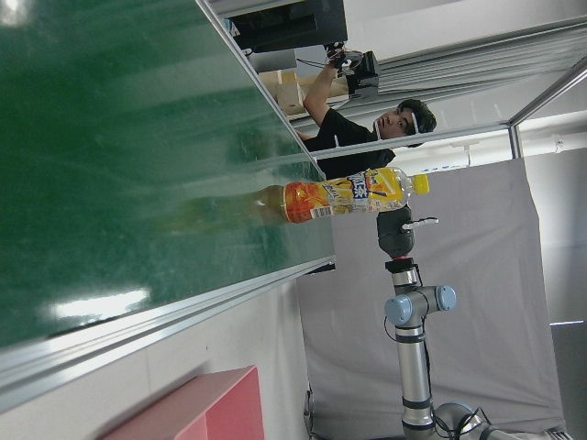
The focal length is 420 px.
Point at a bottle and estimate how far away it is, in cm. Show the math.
Pixel: (380, 190)
Endpoints: (352, 175), (357, 211)
Size in pixels = √((357 − 352)² + (211 − 175)²) = 36 px
Physical size ≈ 5.9 cm
Distance from the camera = focal length × physical size ÷ size in pixels = 420 × 5.9 ÷ 36 = 68.8 cm
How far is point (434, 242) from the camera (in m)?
1.622
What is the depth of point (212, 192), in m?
0.345
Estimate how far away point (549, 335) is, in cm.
153.9
